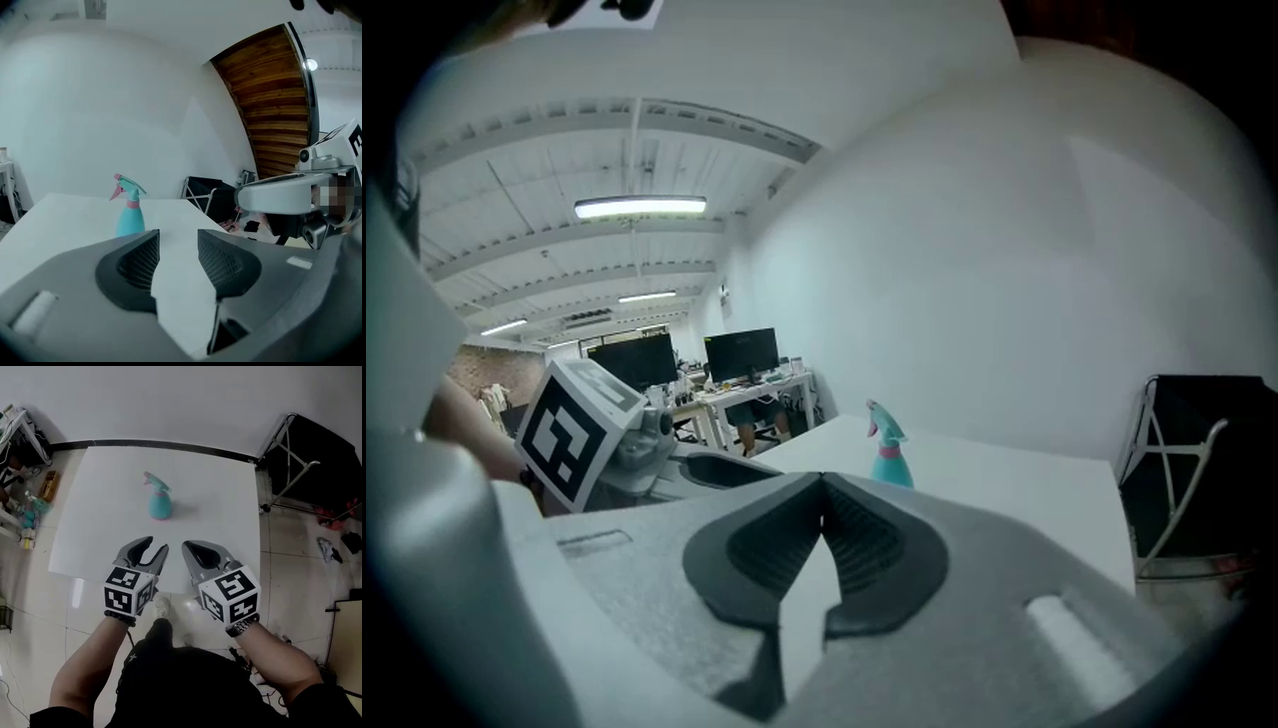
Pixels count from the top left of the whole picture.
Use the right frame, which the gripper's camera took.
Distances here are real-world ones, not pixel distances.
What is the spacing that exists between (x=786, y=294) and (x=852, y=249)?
0.88 m

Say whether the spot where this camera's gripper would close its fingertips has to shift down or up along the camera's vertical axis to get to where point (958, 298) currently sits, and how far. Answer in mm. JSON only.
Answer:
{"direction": "up", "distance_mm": 408}

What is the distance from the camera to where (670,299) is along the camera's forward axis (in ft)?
13.57

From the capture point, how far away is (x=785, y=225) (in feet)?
6.09

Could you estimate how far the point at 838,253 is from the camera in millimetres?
1489

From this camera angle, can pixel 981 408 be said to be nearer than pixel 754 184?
Yes

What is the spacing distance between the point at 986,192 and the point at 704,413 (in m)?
2.09

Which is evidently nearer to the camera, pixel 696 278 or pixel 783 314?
pixel 783 314

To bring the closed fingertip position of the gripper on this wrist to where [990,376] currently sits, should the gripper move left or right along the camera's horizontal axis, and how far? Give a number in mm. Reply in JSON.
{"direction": "right", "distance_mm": 856}

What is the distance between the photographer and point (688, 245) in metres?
2.80

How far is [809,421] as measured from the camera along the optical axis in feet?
6.21

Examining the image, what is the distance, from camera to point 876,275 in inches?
51.77

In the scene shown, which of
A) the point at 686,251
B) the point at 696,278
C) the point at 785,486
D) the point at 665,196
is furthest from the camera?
the point at 696,278

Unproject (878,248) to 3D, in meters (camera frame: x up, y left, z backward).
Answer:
(0.756, -0.339, -1.253)

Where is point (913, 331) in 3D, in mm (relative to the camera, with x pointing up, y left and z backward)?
(204, -532, -1227)

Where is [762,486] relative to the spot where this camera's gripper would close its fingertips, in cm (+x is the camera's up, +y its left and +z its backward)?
(0.0, 2.1, 2.0)

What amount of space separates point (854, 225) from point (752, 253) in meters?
1.57

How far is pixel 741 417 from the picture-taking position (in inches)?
69.59

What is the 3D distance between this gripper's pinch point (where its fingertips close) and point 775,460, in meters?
0.50

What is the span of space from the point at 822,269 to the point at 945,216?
3.205 ft

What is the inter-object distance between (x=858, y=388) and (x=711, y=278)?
3971mm

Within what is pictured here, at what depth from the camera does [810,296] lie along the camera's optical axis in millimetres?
1805

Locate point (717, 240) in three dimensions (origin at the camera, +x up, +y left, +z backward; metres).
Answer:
(1.882, 1.619, -2.764)

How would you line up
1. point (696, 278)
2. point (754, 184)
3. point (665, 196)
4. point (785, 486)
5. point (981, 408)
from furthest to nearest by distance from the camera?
point (696, 278), point (754, 184), point (665, 196), point (981, 408), point (785, 486)

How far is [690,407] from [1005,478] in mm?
1534

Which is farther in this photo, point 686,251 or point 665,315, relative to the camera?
point 665,315

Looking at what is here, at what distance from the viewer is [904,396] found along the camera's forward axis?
1374 mm
